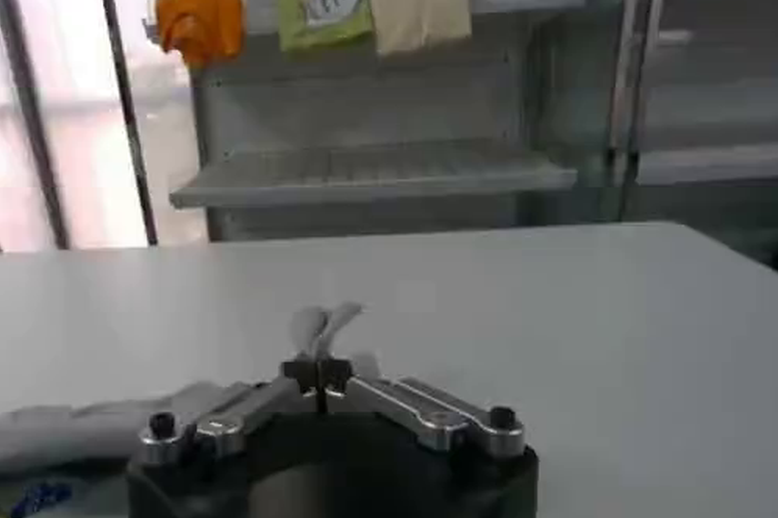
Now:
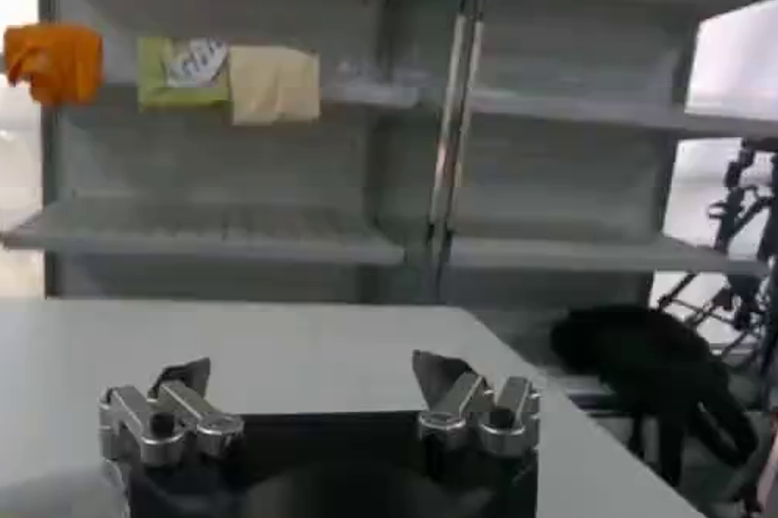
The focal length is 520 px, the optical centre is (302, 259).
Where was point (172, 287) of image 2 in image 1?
[327, 235]
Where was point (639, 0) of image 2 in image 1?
out of view
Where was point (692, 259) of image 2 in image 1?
out of view
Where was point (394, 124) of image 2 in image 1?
[556, 30]
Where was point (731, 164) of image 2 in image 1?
out of view
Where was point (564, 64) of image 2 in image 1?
out of view
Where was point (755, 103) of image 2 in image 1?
out of view
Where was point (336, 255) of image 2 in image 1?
[499, 184]
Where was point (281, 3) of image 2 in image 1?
out of view
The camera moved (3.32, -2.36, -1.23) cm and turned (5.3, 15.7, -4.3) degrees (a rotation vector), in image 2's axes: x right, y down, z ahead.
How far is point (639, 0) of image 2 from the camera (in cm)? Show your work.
Match in image 1: out of view, so can't triangulate
Depth ≈ 142.5 cm
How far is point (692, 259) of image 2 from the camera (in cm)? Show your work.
Match in image 1: out of view, so can't triangulate
Depth ≈ 134.4 cm
